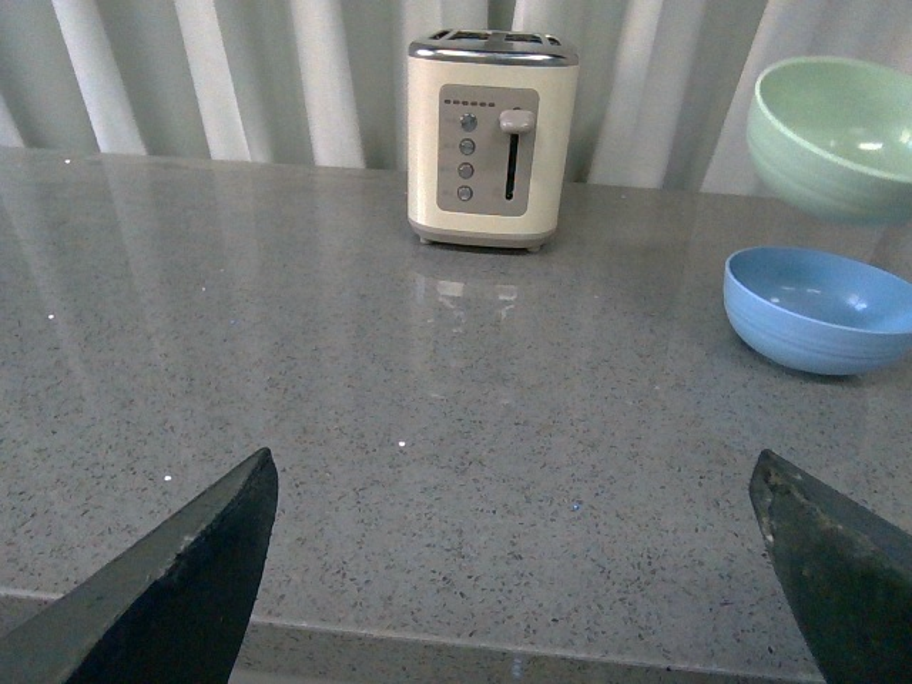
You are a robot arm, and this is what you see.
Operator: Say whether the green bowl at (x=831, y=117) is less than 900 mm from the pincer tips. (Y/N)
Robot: Y
